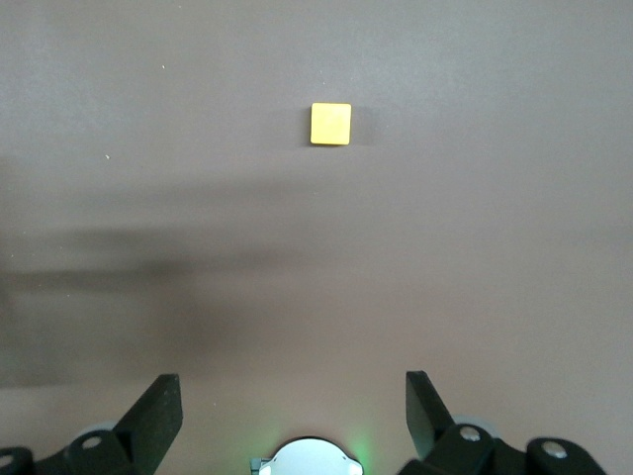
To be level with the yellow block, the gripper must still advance 34 centimeters.
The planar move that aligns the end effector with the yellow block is 3 centimeters to the right and 17 centimeters up.
